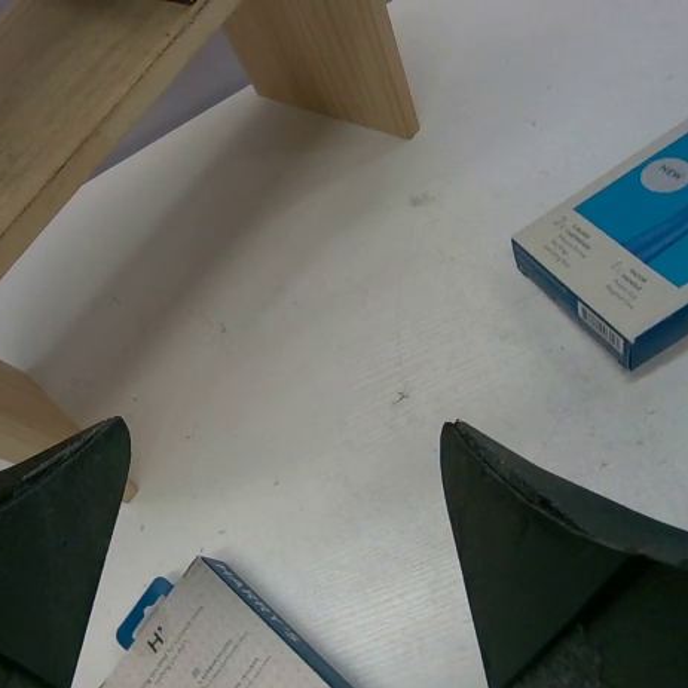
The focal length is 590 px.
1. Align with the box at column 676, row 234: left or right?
The answer is right.
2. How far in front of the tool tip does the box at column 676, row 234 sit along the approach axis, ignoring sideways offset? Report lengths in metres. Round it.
Roughly 0.20 m.
